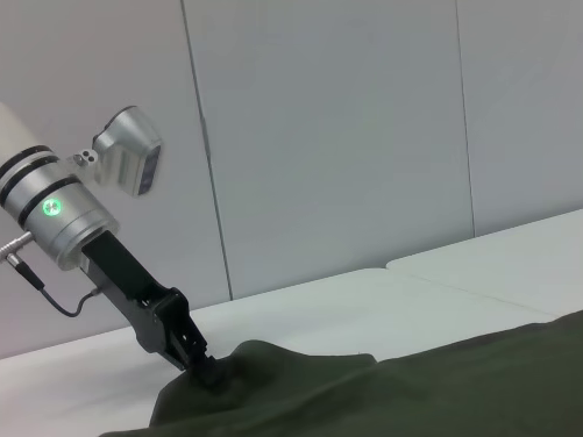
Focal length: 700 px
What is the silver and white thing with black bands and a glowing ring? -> A robot arm
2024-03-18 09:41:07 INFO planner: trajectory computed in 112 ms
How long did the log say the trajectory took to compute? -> 112 ms
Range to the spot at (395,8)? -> About 0.936 m.
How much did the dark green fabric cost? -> Can't tell from the photo
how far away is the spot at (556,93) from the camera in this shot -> About 1.068 m.
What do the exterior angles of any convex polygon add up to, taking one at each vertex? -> They add up to 360 degrees.
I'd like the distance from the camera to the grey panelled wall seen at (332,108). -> Somewhere near 0.916 m.
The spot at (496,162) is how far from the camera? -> That's 1.039 m.
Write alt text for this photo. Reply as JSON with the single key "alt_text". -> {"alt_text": "A robot arm with a black gripper reaches down to dark green fabric on a white table, in front of a pale panelled wall."}
